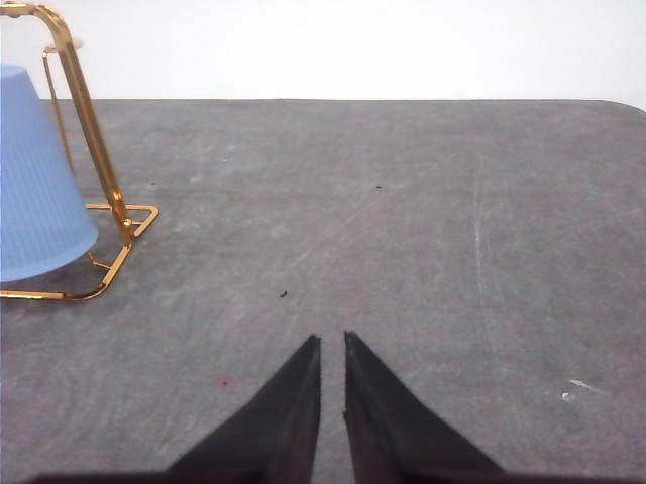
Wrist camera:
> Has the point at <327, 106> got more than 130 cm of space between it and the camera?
no
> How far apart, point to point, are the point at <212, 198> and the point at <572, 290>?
31.0 cm
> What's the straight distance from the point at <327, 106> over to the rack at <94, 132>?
39.7 cm
